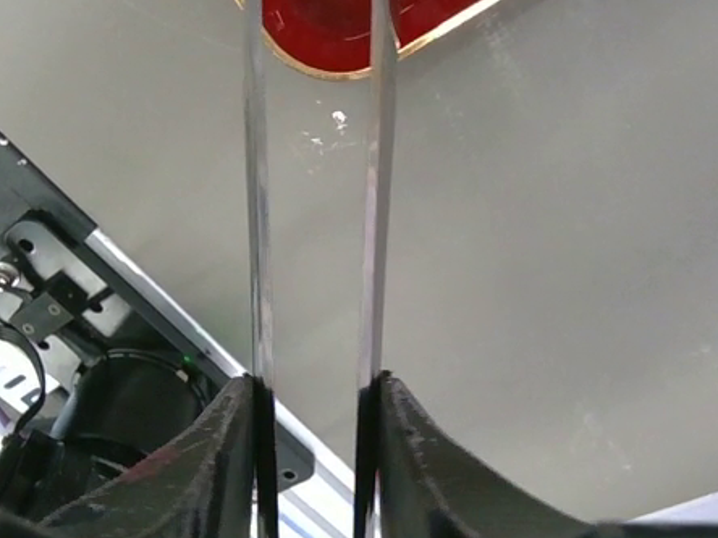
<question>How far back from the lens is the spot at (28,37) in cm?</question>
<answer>23.2</answer>
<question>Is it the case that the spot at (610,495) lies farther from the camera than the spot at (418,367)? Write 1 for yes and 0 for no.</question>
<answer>1</answer>
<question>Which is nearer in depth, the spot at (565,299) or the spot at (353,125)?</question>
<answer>spot at (353,125)</answer>
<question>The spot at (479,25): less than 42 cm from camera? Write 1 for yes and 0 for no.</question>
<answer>1</answer>
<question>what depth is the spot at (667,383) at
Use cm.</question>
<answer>31.1</answer>
